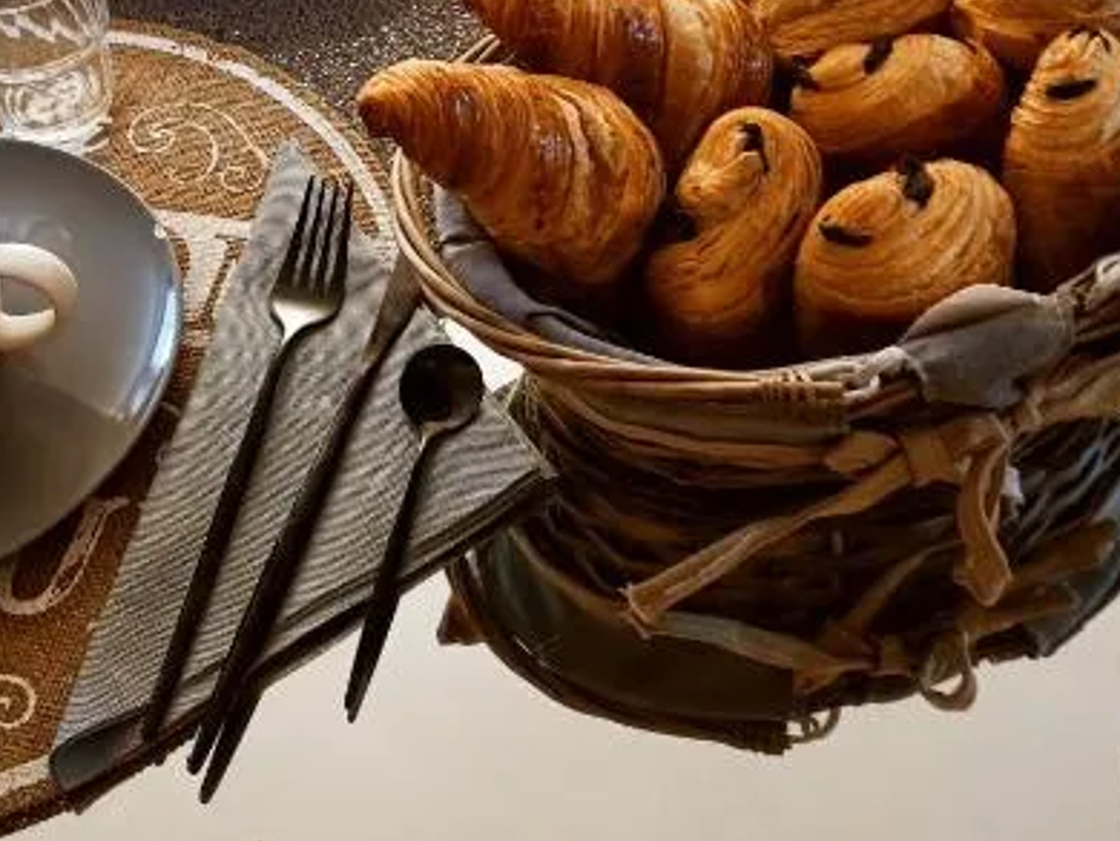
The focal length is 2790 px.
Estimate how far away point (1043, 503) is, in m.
0.822
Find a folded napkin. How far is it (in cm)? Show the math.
Location: (288, 452)
Endpoints: (70, 790), (420, 314)
Size in the image = √((420 - 70)² + (790 - 314)²) = 591 px
True size ≈ 17.9 cm
Distance from the camera = focal length × true size / size in the image = 2790 × 17.9 / 591 = 84.5 cm
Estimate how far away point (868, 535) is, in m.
0.788
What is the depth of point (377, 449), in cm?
85.7
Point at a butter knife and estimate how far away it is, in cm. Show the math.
Location: (297, 543)
Endpoints: (199, 796), (406, 256)
Size in the image = √((406 - 199)² + (796 - 256)²) = 578 px
True size ≈ 17.0 cm
Distance from the camera = focal length × true size / size in the image = 2790 × 17.0 / 578 = 82.1 cm
